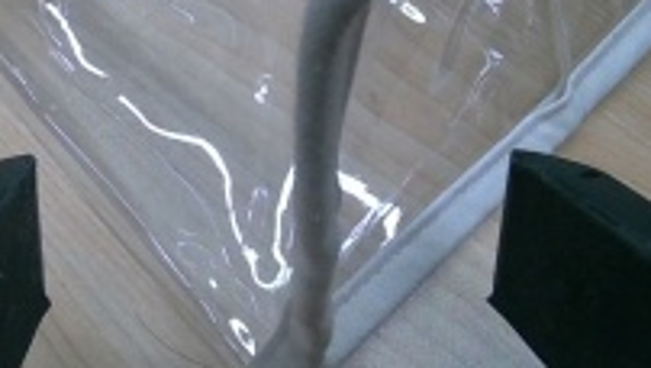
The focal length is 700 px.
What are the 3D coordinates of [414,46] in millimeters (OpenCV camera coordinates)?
(22, -35, 183)

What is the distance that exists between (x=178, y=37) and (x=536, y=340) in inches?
4.32

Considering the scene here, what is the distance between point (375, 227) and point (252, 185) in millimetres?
28

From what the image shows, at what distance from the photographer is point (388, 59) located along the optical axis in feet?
0.586

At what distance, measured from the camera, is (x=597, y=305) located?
0.273 ft

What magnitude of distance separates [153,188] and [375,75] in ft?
0.207

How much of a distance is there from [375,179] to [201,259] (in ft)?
0.144

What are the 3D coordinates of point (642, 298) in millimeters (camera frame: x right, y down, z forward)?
(31, 11, 77)

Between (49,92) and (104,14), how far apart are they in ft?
0.088

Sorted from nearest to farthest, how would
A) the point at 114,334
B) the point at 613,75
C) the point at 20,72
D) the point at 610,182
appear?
1. the point at 610,182
2. the point at 114,334
3. the point at 20,72
4. the point at 613,75

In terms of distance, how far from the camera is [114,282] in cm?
13.4

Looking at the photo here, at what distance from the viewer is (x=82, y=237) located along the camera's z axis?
137mm

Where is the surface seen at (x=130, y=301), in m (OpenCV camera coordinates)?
(-0.038, 0.023, 0.133)

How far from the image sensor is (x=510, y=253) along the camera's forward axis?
0.099 meters

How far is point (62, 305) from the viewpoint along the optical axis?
12.9cm

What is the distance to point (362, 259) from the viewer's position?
0.150 m

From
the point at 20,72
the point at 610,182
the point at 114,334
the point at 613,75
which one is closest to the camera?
the point at 610,182

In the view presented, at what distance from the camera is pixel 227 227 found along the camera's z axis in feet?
0.479

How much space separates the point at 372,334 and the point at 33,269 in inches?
2.90

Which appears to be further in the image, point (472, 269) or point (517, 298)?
point (472, 269)

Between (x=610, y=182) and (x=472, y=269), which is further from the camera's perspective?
(x=472, y=269)

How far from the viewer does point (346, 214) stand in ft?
0.505
